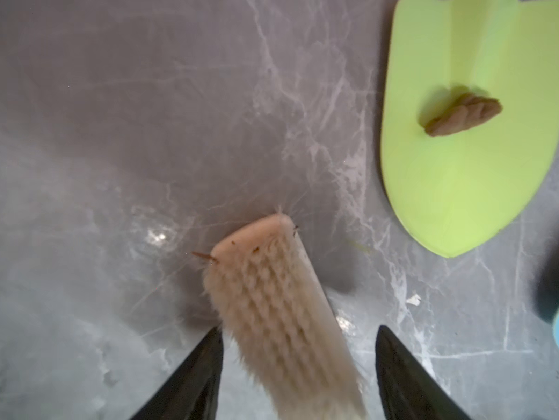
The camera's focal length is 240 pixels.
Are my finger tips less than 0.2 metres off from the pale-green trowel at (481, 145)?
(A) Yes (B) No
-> (A)
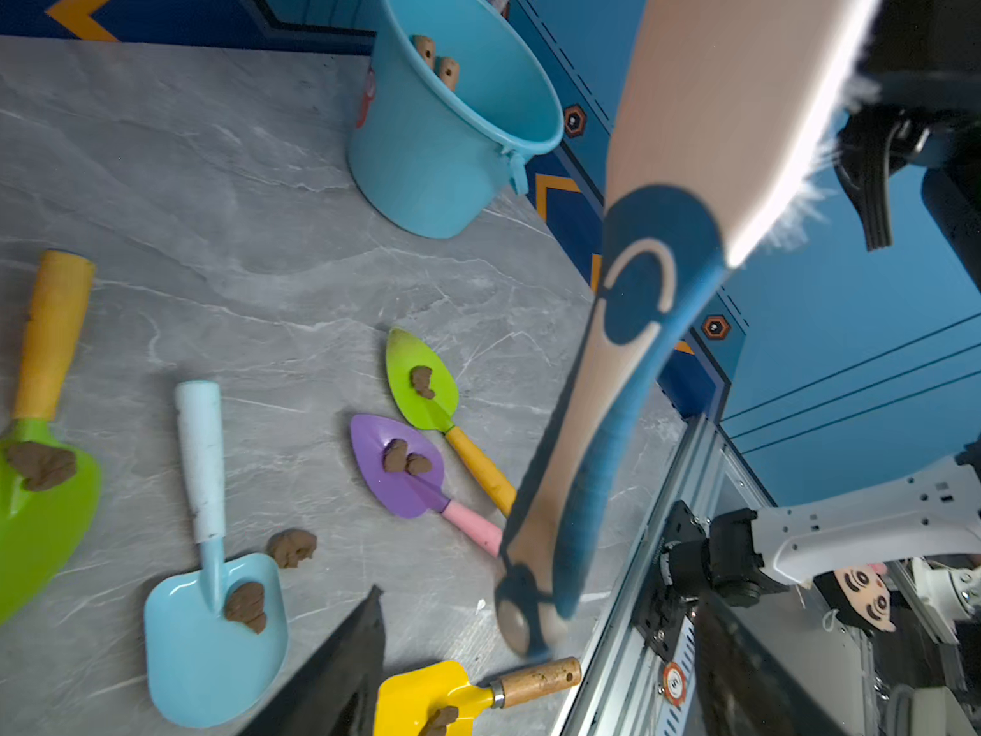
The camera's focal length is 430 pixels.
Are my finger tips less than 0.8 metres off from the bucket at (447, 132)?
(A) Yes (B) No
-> (A)
